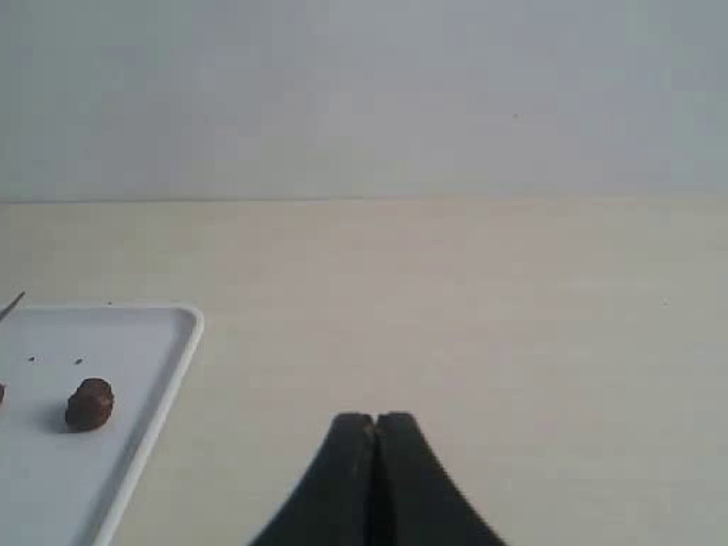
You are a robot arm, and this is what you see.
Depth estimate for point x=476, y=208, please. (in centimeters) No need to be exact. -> 67 centimeters
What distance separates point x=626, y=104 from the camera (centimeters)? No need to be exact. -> 63 centimeters
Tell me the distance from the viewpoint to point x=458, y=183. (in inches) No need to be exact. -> 27 inches
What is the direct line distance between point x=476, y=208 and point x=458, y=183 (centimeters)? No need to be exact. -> 3 centimeters
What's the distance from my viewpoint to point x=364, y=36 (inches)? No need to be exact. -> 24 inches
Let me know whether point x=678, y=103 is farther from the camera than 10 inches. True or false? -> true
